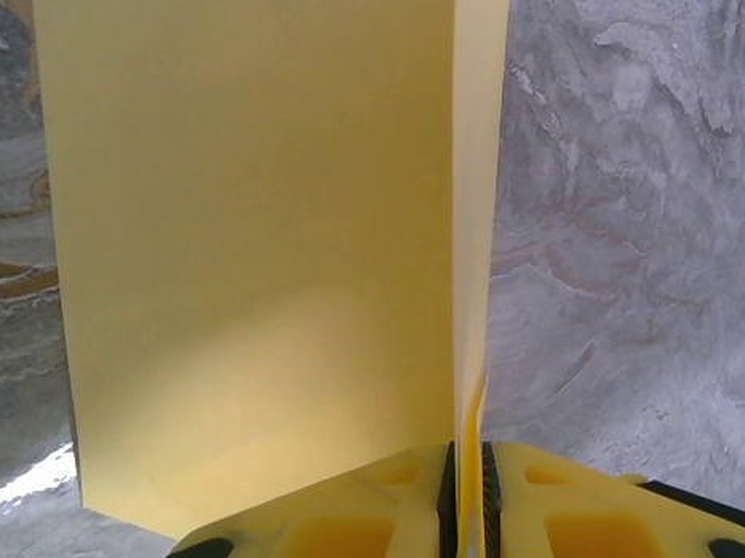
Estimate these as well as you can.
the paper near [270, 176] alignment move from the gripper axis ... 3.5 cm left, 3.5 cm up
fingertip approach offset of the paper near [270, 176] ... 3.3 cm
